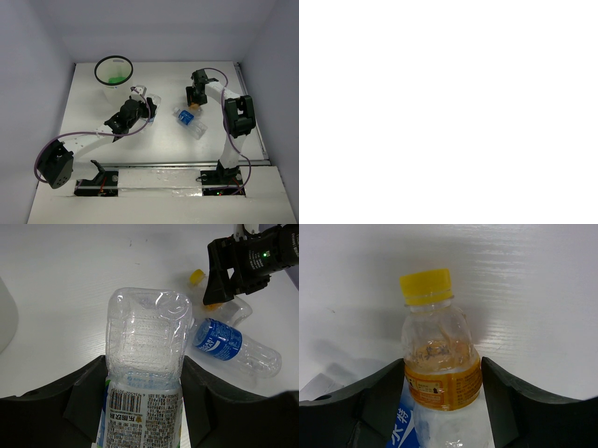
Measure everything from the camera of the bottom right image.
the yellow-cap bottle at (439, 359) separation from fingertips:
3.2 centimeters.
